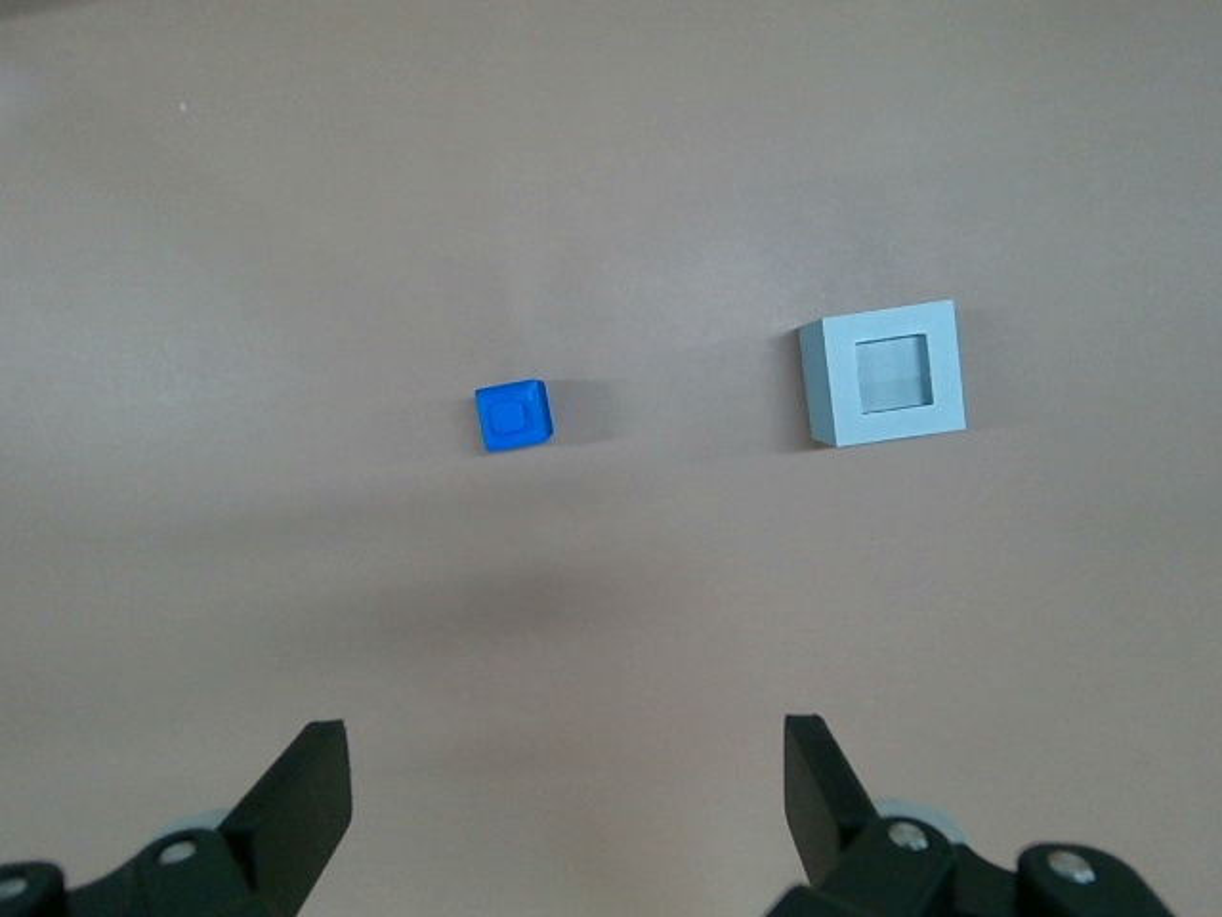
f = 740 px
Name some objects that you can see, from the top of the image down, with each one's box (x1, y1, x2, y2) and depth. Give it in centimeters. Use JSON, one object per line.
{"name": "light blue square block", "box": [798, 300, 966, 447], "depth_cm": 51.5}
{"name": "blue cube", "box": [475, 380, 554, 451], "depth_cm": 53.4}

